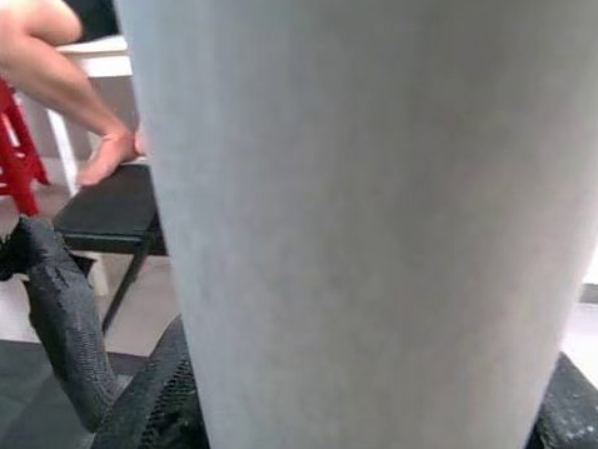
Question: The spot at pixel (222, 146) is how far from the camera? Answer in millimetres. Return JSON.
Answer: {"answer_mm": 42}

Question: In this picture, how far from the camera is the spot at pixel (228, 181)? Answer in millimetres. Return JSON.
Answer: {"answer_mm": 43}

Question: Quick one: depth of the spot at pixel (128, 417)? Answer in millimetres. Return JSON.
Answer: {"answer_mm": 61}

Question: Now find how far the spot at pixel (384, 204) is from the spot at pixel (464, 205). Answer in millimetres. Return JSON.
Answer: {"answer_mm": 7}

Question: The spot at pixel (58, 284) and the spot at pixel (429, 31): distance? Answer in millimetres. Return JSON.
Answer: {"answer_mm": 162}

